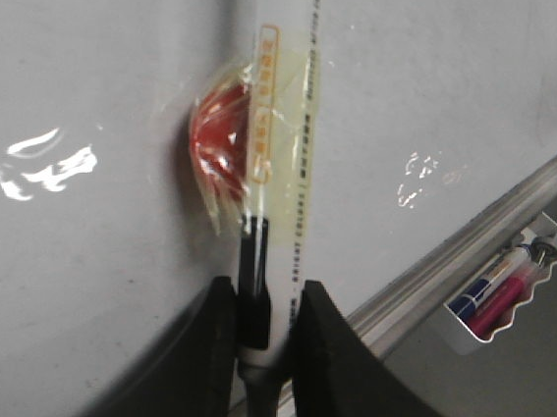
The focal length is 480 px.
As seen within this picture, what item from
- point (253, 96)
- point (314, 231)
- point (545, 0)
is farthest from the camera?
point (545, 0)

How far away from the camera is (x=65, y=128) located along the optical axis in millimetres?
102

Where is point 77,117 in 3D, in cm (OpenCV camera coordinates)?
(-4.4, -2.0, 10.4)

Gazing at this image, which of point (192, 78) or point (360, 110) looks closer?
point (192, 78)

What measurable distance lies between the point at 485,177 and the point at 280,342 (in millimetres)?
163

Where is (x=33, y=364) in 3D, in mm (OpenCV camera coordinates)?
(-52, 33, 104)

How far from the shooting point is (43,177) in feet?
0.33

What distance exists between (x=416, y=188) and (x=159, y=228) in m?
0.12

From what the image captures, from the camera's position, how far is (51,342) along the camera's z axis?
0.348ft

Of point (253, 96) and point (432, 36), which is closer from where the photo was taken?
point (253, 96)

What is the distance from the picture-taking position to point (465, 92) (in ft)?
0.71

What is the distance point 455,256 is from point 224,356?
150 mm

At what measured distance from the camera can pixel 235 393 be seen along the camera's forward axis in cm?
12.3

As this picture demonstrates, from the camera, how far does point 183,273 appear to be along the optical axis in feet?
0.41

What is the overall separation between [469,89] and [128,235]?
17.0 centimetres

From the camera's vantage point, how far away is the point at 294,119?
0.344 ft

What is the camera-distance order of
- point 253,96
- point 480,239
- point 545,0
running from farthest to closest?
point 545,0
point 480,239
point 253,96

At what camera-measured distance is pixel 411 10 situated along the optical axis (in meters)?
0.19

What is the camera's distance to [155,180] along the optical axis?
11.7 centimetres

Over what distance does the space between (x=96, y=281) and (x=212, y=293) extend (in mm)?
28

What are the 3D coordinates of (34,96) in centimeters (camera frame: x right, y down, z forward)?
(-5.0, -2.3, 9.8)

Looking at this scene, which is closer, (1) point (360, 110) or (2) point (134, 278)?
(2) point (134, 278)

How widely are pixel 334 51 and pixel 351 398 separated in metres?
0.12
